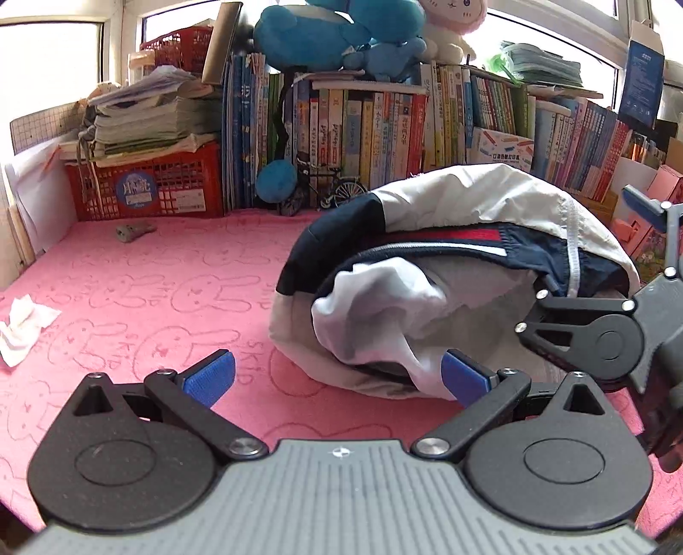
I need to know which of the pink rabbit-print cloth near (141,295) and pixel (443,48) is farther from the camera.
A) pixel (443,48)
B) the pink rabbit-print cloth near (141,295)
A)
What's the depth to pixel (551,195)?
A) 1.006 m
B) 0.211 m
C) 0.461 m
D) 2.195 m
B)
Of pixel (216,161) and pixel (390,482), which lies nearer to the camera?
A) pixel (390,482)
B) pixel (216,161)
A)
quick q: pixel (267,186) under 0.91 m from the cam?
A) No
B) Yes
B)
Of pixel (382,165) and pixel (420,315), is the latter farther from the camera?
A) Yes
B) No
B)
